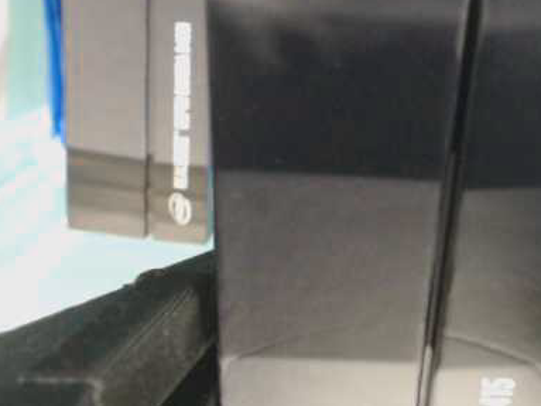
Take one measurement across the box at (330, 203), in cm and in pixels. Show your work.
Actual size ≈ 2.8 cm
Endpoints: (215, 203), (442, 203)
Size in pixels = 442 − 215 = 227 px
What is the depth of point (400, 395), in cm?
13.3
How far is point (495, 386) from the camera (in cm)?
13.3
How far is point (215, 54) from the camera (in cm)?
9.8
